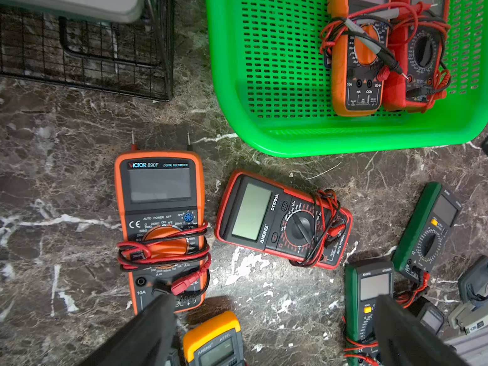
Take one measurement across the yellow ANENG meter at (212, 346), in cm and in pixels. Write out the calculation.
Physical span ≈ 7.2 cm
Edge pixels: (184, 351), (243, 342)
Span in pixels = sqrt((243 - 184)^2 + (351 - 342)^2) = 60 px
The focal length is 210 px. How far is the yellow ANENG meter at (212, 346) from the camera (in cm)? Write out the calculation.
Depth = focal length * physical span / span in pixels = 210 * 7.2 / 60 = 25.2 cm
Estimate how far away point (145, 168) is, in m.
0.205
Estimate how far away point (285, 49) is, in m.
0.270
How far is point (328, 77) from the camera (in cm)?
29.6
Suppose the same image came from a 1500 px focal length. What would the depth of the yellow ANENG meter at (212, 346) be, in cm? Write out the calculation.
Depth = focal length * physical span / span in pixels = 1500 * 7.2 / 60 = 180.0 cm
